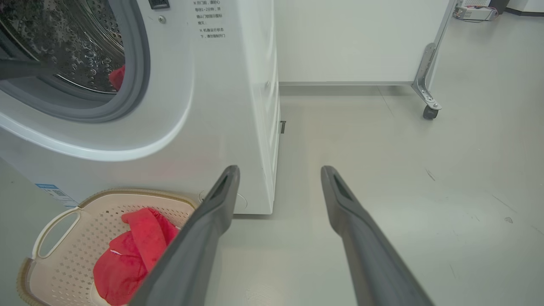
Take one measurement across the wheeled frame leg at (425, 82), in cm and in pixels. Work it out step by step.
Real size ≈ 24.9 cm
Opposite edges: (423, 56), (428, 119)
Size in the image = √((428 - 423)² + (119 - 56)²) = 63 px
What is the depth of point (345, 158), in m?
0.678
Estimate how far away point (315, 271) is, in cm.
44.5
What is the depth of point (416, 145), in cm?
69.2
